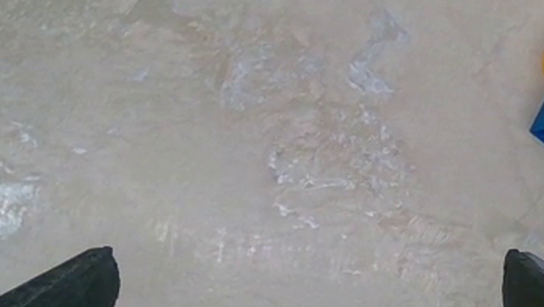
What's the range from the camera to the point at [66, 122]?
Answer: 36.6cm.
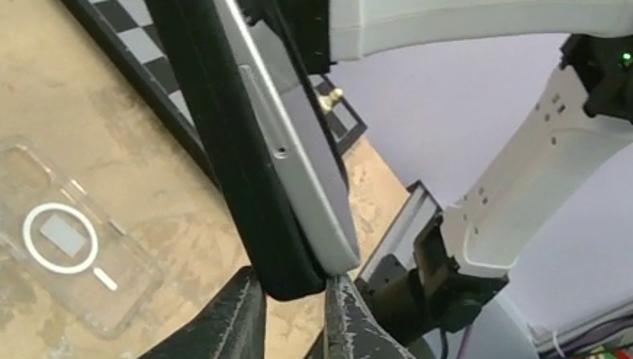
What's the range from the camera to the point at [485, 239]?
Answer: 51.7cm.
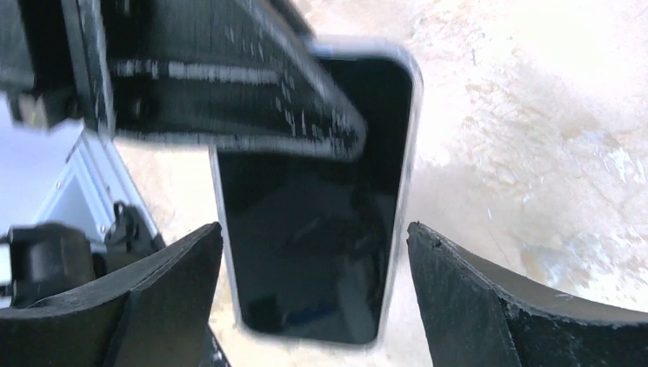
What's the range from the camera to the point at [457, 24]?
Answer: 30.6cm.
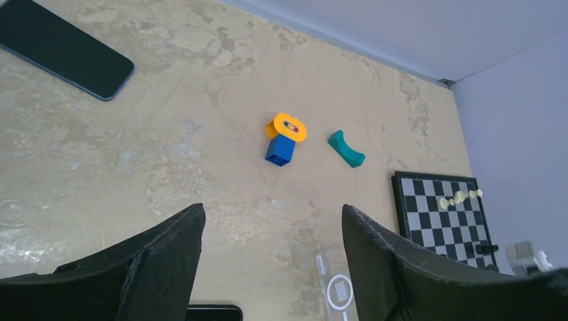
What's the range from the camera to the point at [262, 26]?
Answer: 54.7cm.
